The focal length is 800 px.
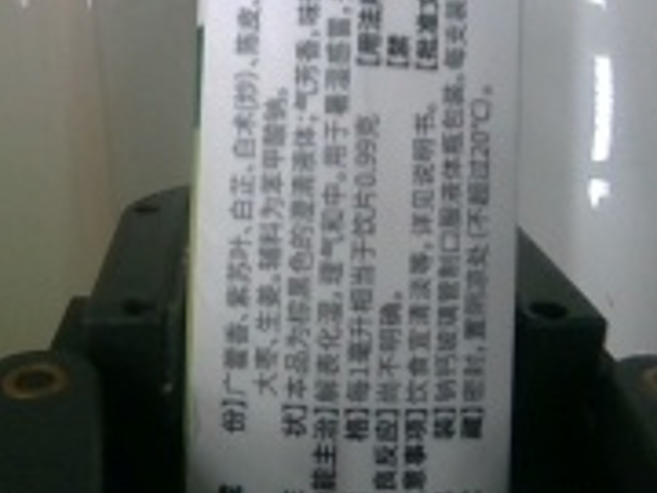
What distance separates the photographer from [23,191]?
16.6cm

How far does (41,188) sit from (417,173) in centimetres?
11.7

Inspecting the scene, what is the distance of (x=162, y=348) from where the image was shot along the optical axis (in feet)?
0.25

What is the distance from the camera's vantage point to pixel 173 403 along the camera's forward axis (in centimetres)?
7.9

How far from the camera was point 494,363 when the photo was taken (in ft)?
0.25

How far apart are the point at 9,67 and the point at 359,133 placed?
0.12 metres

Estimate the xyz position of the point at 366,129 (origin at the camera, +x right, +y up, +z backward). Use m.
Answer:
(0.003, 0.011, -0.072)

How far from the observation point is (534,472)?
0.275ft

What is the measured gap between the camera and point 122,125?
0.17 meters

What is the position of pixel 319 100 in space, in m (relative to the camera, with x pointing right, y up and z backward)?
(-0.001, 0.013, -0.072)

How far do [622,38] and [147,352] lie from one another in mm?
130

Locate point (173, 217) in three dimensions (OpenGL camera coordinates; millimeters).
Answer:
(-22, 4, -109)

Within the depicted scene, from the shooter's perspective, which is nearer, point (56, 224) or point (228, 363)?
point (228, 363)

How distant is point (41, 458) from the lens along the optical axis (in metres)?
0.06

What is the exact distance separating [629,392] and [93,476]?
0.158 ft

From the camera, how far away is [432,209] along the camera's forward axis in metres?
0.07

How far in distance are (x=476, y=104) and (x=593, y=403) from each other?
0.03m

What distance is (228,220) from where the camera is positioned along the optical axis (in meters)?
0.07

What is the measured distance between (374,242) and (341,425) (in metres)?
0.02

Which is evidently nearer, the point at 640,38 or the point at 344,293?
the point at 344,293

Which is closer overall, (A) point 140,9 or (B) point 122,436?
(B) point 122,436
